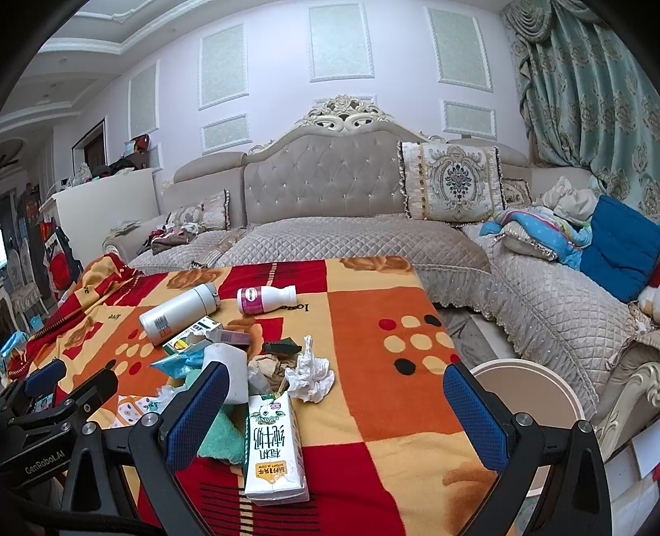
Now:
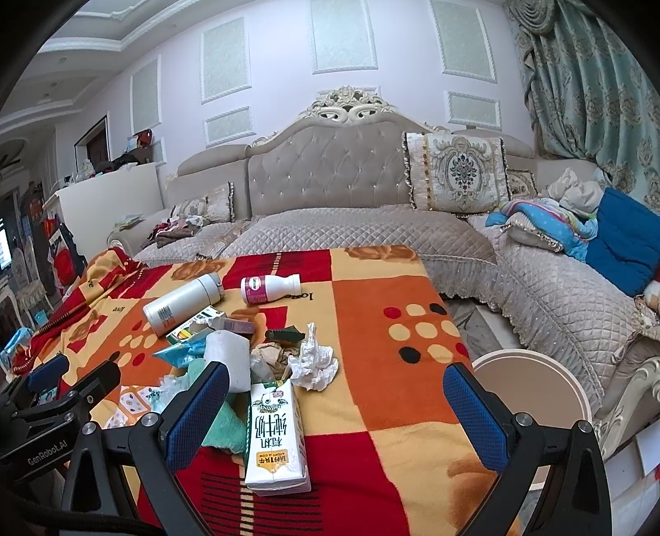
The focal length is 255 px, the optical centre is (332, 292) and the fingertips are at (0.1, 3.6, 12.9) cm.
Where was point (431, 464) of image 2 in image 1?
[427, 473]
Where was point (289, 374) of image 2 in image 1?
[286, 387]
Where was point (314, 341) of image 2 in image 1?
[310, 354]
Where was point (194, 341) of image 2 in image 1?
[192, 352]
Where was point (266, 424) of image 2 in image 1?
[265, 435]
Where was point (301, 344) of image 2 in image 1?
[298, 357]
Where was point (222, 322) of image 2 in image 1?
[219, 334]
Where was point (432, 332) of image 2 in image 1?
[426, 344]
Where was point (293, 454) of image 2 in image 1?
[292, 465]
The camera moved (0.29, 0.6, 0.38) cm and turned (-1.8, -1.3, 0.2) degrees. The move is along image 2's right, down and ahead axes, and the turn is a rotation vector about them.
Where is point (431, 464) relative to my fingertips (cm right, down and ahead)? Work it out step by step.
Same point in image 1: (427, 473)
Lens distortion: too large to triangulate
Depth ~ 18.3 cm
Right of the camera ~ 9.2 cm
Down from the camera ~ 15.8 cm
Offset = (right, down, depth) - fingertips = (9.2, 15.8, 18.3) - (0.1, 3.6, 12.9) = (9.1, 12.2, 5.4) cm
Would closing now pinch that exact spot? no
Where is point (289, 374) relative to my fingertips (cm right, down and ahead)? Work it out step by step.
Same point in image 1: (286, 387)
Lens distortion: small
Without the rotation = (286, 387) rotated by (1.8, 1.3, -0.2) degrees = (293, 378)
Shift in x = 293 - 289 = 4 px, too small to triangulate
Depth ~ 28.3 cm
Right of the camera ~ -5.0 cm
Down from the camera ~ 9.5 cm
Offset = (right, down, depth) - fingertips = (-5.0, 9.5, 28.3) - (0.1, 3.6, 12.9) = (-5.1, 5.9, 15.4) cm
Would closing now pinch that exact spot? no
